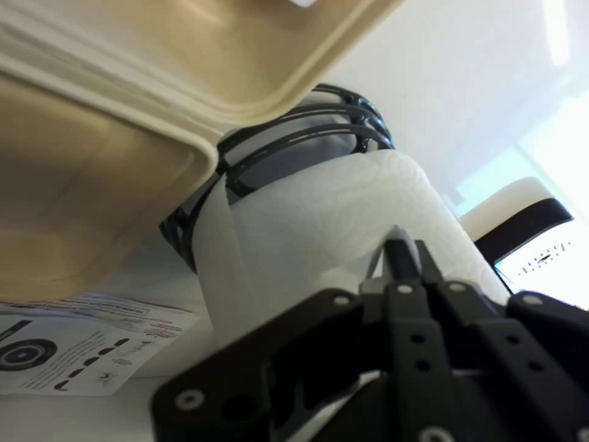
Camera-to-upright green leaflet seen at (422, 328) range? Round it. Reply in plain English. I can't spot any upright green leaflet.
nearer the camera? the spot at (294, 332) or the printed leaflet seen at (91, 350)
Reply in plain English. It looks like the spot at (294, 332) is nearer.
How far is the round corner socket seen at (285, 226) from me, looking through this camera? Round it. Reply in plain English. I don't see a round corner socket.
